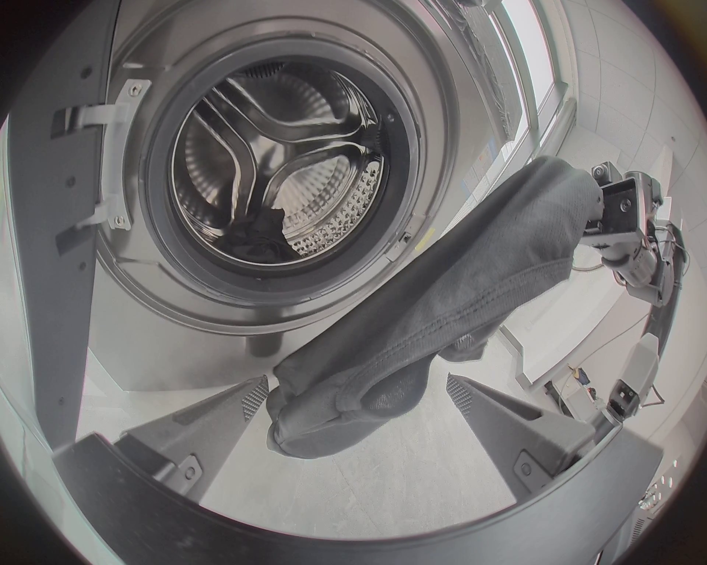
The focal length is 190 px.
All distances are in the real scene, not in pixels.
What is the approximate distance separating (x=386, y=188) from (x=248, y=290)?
0.26m

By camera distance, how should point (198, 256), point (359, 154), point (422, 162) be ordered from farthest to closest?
point (359, 154)
point (422, 162)
point (198, 256)

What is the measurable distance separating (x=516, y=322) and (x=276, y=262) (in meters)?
2.74

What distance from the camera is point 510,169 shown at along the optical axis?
1.35m

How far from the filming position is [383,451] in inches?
17.15

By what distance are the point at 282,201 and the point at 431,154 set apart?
373 mm

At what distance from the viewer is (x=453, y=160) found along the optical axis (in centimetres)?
24.3

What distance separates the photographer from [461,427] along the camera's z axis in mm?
623

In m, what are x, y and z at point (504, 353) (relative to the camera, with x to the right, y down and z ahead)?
(1.547, 0.728, 1.568)

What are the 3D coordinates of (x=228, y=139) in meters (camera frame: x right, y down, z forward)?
(-0.254, -0.291, 0.288)

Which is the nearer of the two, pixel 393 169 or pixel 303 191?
pixel 393 169

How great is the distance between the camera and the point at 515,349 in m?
1.89

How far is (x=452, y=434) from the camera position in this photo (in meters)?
0.58

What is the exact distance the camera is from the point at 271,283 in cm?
28.9

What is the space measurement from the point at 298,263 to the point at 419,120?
0.29 m

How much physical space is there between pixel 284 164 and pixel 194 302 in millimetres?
350

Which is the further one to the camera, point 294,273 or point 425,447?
point 425,447

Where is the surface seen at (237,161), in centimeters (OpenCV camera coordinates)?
(-24.7, -25.9, 32.8)

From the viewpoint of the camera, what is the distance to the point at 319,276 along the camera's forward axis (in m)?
0.32

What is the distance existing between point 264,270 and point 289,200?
10.16 inches

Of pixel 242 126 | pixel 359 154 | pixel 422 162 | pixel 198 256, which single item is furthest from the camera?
pixel 359 154

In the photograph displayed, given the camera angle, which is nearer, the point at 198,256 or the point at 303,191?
the point at 198,256

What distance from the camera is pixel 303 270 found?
0.33 m
